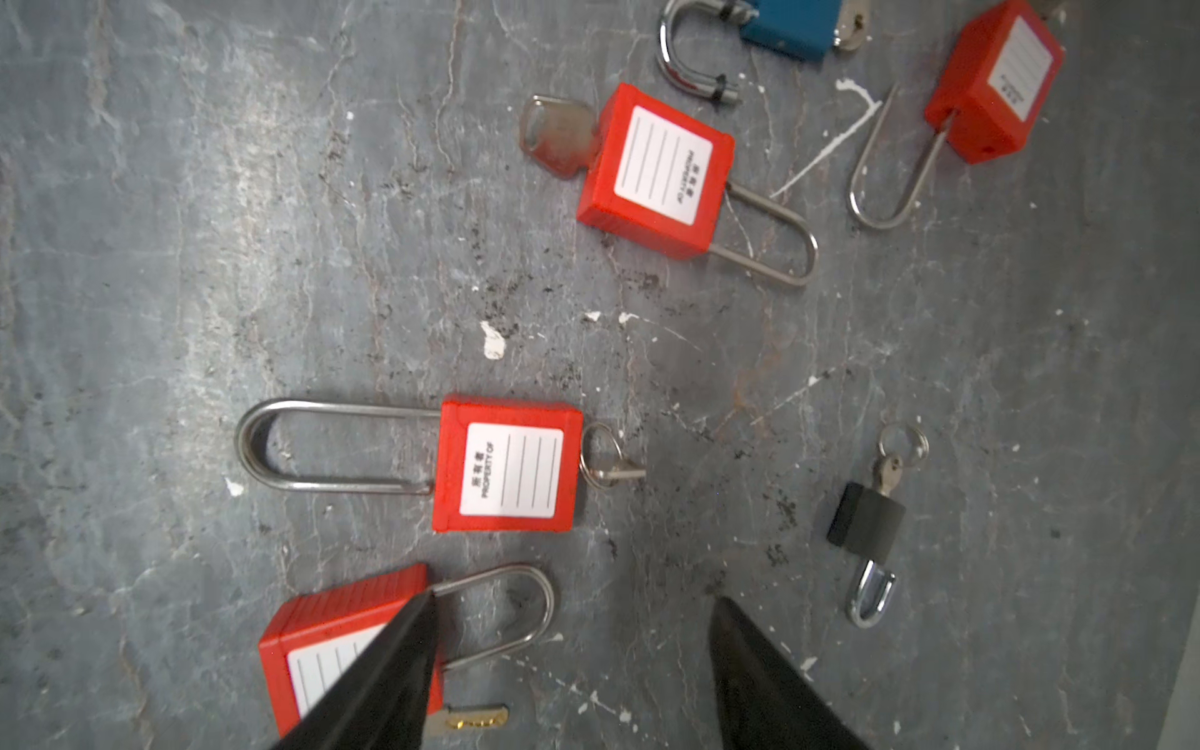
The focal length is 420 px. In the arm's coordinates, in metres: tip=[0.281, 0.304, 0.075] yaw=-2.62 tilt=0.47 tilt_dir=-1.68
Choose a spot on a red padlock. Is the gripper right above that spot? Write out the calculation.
Red padlock: pixel (510, 446)
Spot straight below the gripper: (528, 527)
Gap right in the image ≈ -0.006 m
Gap up in the image ≈ 0.025 m
Image right, in the arm's axes = (cos(yaw), sin(yaw)) = (cos(-2.62), sin(-2.62)) = (-0.867, -0.498)
Image up, in the arm's axes = (-sin(yaw), cos(yaw)) = (0.498, -0.867)
Move = gap right × image right + gap up × image up = -0.006 × (-0.867, -0.498) + 0.025 × (0.498, -0.867) = (0.018, -0.019) m
New position = tip + move = (0.281, 0.304) + (0.018, -0.019) = (0.299, 0.285) m
Distance to move = √(0.018² + (-0.019)²) = 0.026 m
Lined up (within 0.02 m)? 0.026 ≥ 0.02, so no
